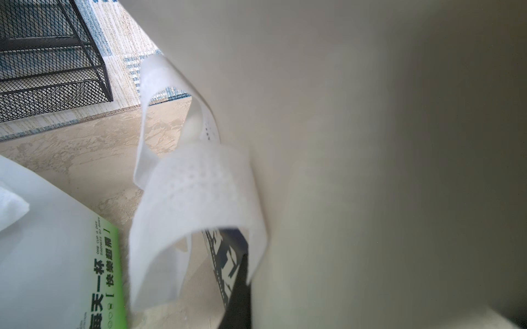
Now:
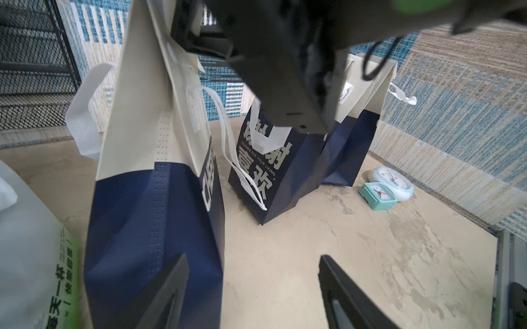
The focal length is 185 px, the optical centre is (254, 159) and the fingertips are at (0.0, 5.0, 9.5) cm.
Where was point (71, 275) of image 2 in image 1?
[112, 265]
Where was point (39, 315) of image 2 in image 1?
[81, 316]
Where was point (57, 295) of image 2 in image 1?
[98, 291]
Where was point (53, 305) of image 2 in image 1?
[95, 302]
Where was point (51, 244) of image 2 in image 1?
[87, 238]
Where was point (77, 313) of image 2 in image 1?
[122, 301]
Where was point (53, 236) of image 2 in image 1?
[89, 228]
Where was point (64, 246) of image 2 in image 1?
[101, 237]
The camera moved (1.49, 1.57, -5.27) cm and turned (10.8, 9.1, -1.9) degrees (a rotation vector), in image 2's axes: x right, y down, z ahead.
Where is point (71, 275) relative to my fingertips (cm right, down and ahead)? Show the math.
Match in image 1: (112, 265)
Lens distortion: small
Without the rotation = (112, 265) rotated by (-10.8, -9.1, 1.9) degrees = (23, 336)
Disparity in y = 336 − 275 = 61 px
Pixels from centre = 336 − 159 = 177 px
Depth = (focal length × move down − pixels from centre × move ahead) ÷ disparity = (185 × 1.57 − 177 × (-5.27)) ÷ 61 = (290.45 − (-932.79)) ÷ 61 = 1223.24 ÷ 61 = 20.1 cm
Right of the camera ≈ -20.0 cm
Down from the camera ≈ 11.9 cm
From the fingertips = (right, down, depth) − fingertips = (-20.0, 11.9, 20.1) − (0.0, 5.0, 9.5) = (-20.0, 6.9, 10.6) cm
Is that point where the fingertips would close? no
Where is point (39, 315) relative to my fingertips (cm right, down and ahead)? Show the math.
Match in image 1: (81, 316)
Lens distortion: small
Without the rotation = (81, 316) rotated by (-10.8, -9.1, 1.9) degrees = (-52, 429)
Disparity in y = 429 − 315 = 114 px
Pixels from centre = 429 − 159 = 270 px
Depth = (focal length × move down − pixels from centre × move ahead) ÷ disparity = (185 × 1.57 − 270 × (-5.27)) ÷ 114 = (290.45 − (-1422.9)) ÷ 114 = 1713.35 ÷ 114 = 15.0 cm
Right of the camera ≈ -17.5 cm
Down from the camera ≈ 12.0 cm
From the fingertips = (right, down, depth) − fingertips = (-17.5, 12.0, 15.0) − (0.0, 5.0, 9.5) = (-17.5, 7.0, 5.5) cm
Is that point where the fingertips would close? no
